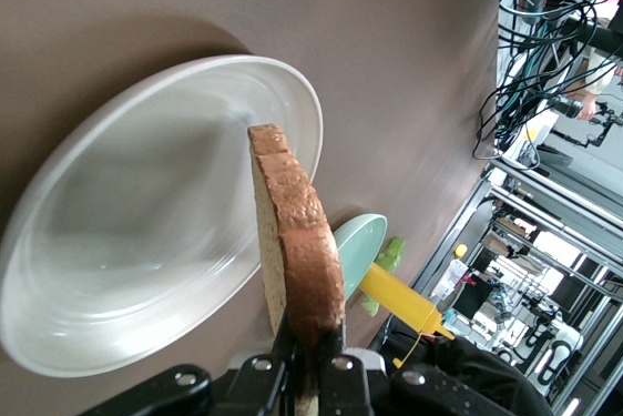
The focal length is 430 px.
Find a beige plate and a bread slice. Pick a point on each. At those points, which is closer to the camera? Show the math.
Beige plate: pixel (126, 230), depth ≈ 21.9 cm
Bread slice: pixel (297, 241), depth ≈ 13.7 cm
Comparison: 13.7 < 21.9
Closer: bread slice
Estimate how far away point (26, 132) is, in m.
0.163
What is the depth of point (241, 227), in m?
0.307
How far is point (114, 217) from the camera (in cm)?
20.9
